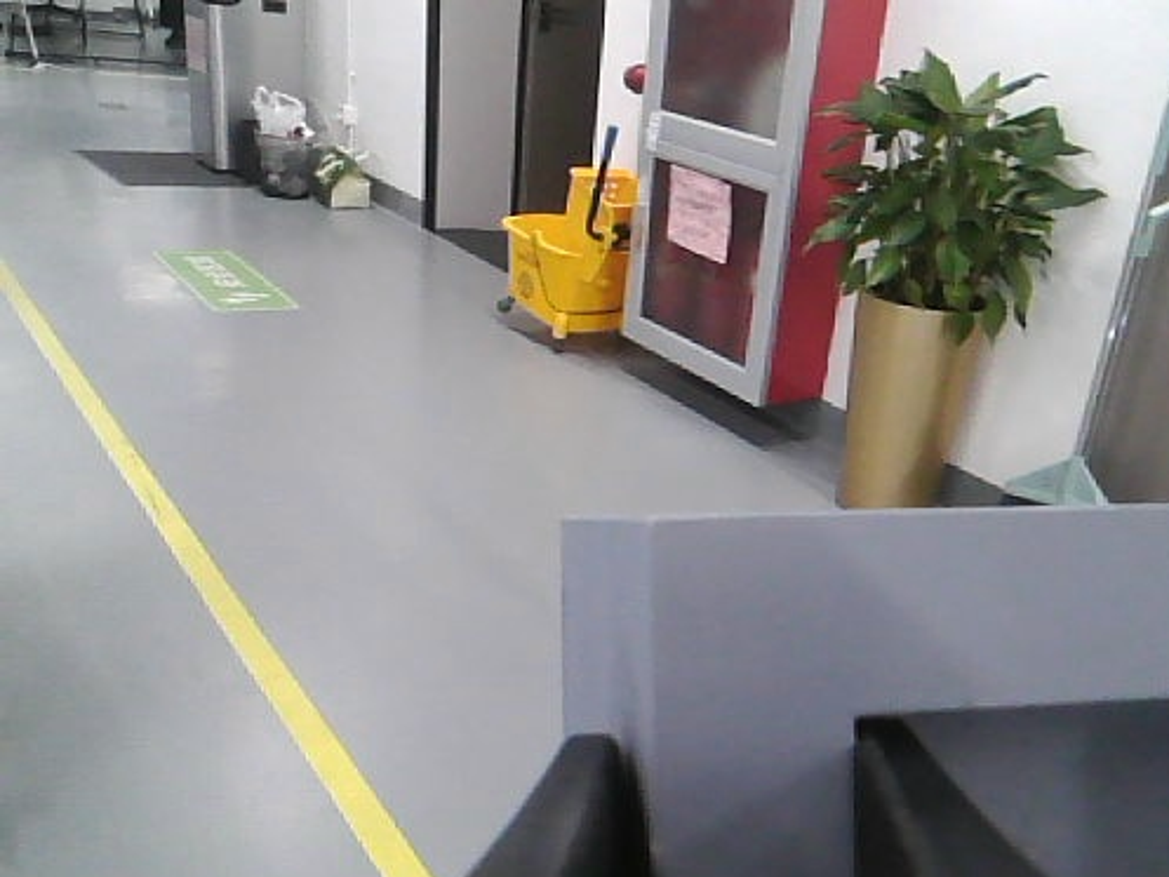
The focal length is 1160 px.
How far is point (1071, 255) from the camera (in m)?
2.558
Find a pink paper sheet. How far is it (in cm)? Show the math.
Pixel: (702, 215)
Endpoints: (697, 253), (702, 176)
Size in pixels = √((702 - 697)² + (253 - 176)²) = 77 px
Real size ≈ 20.9 cm
Distance = focal length × real size / size in pixels = 1160 × 20.9 / 77 = 314.9 cm
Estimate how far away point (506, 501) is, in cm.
264.5
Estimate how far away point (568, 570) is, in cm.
16.0
